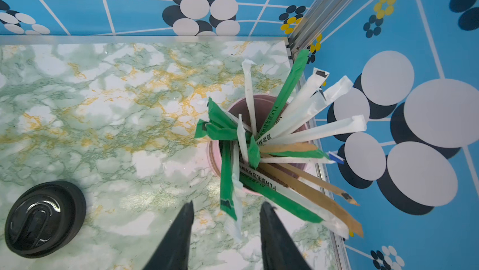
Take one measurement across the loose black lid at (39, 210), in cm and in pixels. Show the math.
Actual span ≈ 9.1 cm
Edges: (28, 190), (61, 247)
Span in the image = √((61 - 28)² + (247 - 190)²) = 66 px
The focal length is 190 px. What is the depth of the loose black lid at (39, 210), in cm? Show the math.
Distance from the camera = focal length × actual span / span in the image = 190 × 9.1 / 66 = 26.2 cm
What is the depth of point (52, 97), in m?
0.342
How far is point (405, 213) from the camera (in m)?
0.285
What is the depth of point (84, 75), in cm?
35.2
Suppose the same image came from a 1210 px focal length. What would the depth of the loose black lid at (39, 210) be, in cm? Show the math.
Distance from the camera = focal length × actual span / span in the image = 1210 × 9.1 / 66 = 166.8 cm
